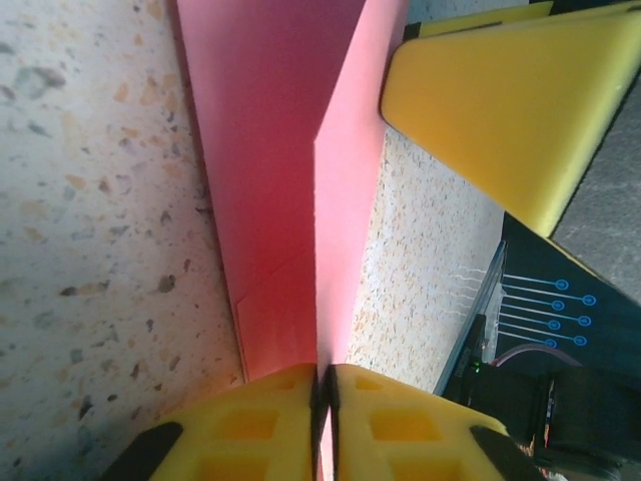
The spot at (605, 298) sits 0.58 m from the camera.
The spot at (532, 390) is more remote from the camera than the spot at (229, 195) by 0.27 m.
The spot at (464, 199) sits 0.29 m from the camera.
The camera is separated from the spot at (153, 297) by 0.07 m.
